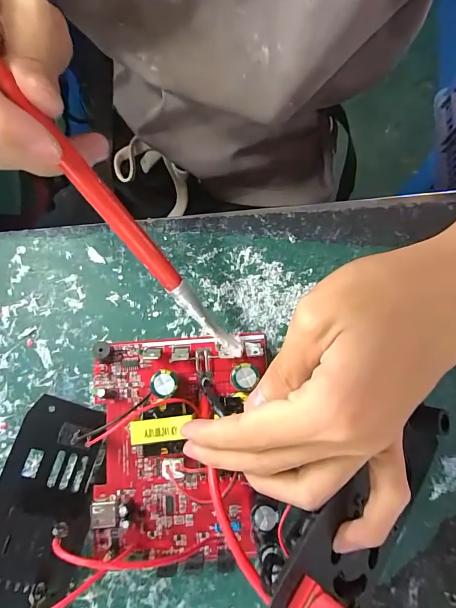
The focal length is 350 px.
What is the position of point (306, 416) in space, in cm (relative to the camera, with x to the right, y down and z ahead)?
(2.9, 4.2, 13.1)

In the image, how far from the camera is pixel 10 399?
0.227 metres

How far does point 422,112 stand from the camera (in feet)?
3.401

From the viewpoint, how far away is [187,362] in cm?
22.6

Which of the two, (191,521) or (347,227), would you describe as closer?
(191,521)

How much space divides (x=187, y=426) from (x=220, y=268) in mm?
110

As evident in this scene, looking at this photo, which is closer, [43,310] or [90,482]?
[90,482]

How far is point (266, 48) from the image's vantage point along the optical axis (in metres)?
0.255

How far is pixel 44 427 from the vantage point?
0.209 m

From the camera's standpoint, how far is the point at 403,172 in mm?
1079

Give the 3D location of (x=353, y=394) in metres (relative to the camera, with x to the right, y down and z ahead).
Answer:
(0.044, 0.032, 0.125)

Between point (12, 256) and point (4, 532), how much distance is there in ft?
0.554

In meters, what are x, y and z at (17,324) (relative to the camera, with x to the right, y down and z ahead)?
(-0.142, 0.014, 0.238)

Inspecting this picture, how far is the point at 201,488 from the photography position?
0.210 metres

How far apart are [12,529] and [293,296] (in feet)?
0.671

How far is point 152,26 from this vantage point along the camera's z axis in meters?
0.286

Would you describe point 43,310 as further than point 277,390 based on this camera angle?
Yes

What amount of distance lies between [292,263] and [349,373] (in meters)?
0.127

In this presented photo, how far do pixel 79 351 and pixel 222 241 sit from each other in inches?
4.77

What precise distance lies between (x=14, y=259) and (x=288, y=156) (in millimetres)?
319

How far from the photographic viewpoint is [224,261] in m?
0.245
